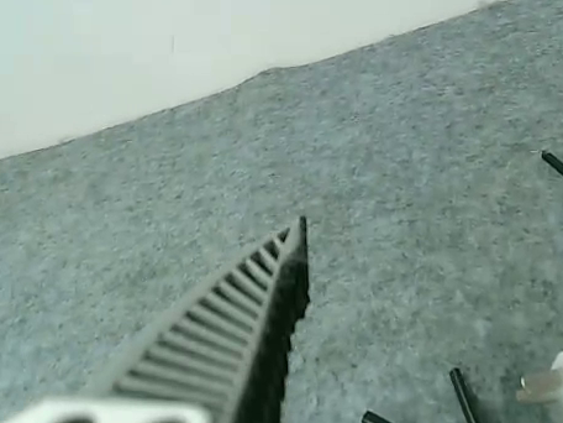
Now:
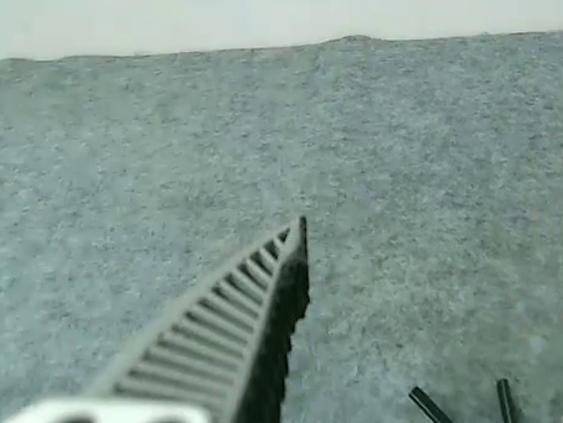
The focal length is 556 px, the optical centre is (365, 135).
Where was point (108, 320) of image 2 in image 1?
hidden
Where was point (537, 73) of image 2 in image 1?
[445, 62]
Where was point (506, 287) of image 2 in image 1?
[444, 279]
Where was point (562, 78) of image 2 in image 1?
[468, 61]
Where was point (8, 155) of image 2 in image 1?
out of view
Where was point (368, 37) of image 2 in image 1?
[281, 68]
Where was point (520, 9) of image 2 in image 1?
[416, 5]
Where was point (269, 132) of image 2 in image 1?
[201, 187]
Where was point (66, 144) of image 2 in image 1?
[3, 251]
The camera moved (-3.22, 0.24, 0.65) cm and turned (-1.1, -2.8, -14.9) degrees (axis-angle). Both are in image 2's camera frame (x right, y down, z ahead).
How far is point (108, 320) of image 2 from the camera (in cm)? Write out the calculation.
Same point in image 1: hidden, so can't triangulate
Depth ~ 26.0 cm
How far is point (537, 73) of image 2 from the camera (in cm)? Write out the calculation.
Same point in image 1: (445, 62)
Lens distortion: small
Corrected for the turn = (445, 62) rotated by (1.1, 2.8, 14.9) degrees = (491, 77)
Parallax in x = 491 - 537 = -46 px
Pixels from centre = 491 - 365 = 126 px
Depth = (focal length * move right - pixels from centre * move ahead) / parallax = (556 * (-3.22) - 126 * 0.65) / (-46) = (-1790.32 - 81.9) / (-46) = -1872.22 / (-46) = 40.7 cm
